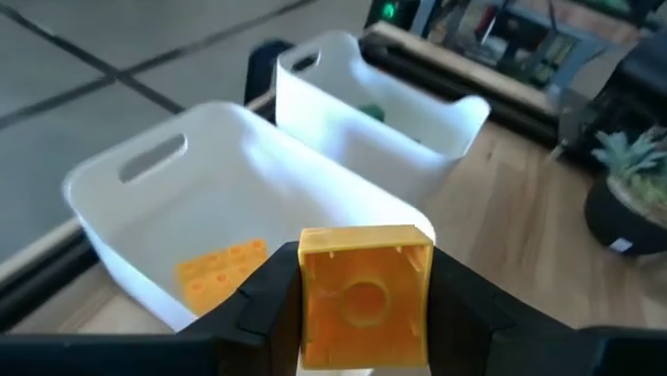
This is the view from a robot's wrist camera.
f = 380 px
Roughly how much farther back than the yellow brick near column 363, row 292 is the spot at pixel column 625, row 86, in meters? 0.371 m
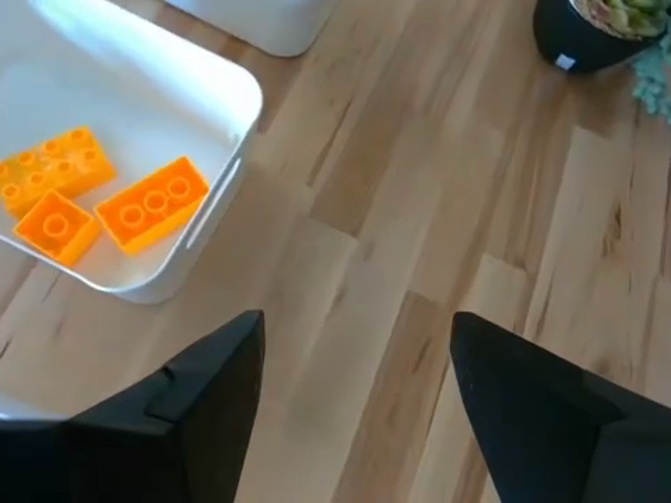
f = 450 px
Roughly how much farther back than the spot at pixel column 533, row 475 is the spot at pixel column 309, row 125, in meters? 0.256 m
